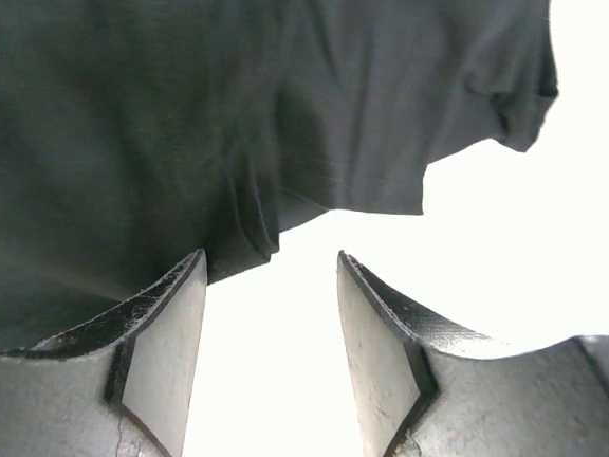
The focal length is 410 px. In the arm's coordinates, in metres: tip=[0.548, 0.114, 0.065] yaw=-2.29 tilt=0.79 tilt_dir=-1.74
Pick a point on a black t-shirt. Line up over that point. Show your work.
Black t-shirt: pixel (149, 107)
Spot straight below the gripper: (230, 234)
Error right in the picture ≈ -0.025 m
Error up in the picture ≈ 0.055 m
Picture right, in the arm's axes = (cos(yaw), sin(yaw)) = (cos(-2.29), sin(-2.29)) = (-0.659, -0.752)
Picture up, in the arm's axes = (-sin(yaw), cos(yaw)) = (0.752, -0.659)
Move = error right × picture right + error up × picture up = -0.025 × (-0.659, -0.752) + 0.055 × (0.752, -0.659) = (0.058, -0.017) m
Goal = tip + move = (0.548, 0.114) + (0.058, -0.017) = (0.606, 0.097) m
Distance to move = √(0.058² + (-0.017)²) = 0.060 m
Lined up already (within 0.02 m)? 0.060 ≥ 0.02, so no
